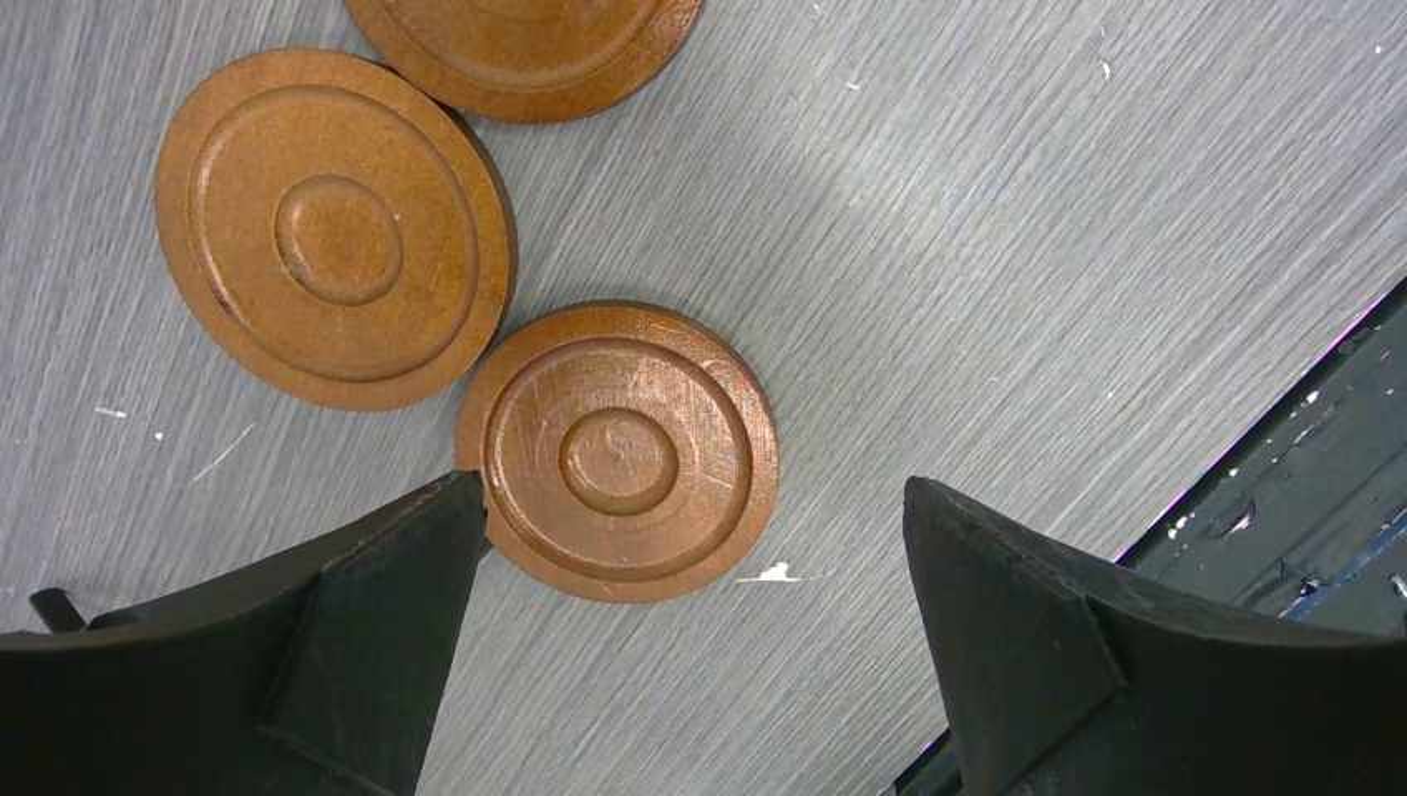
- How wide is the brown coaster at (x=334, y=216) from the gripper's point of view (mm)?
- 109 mm
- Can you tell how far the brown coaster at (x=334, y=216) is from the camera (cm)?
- 22.1 cm
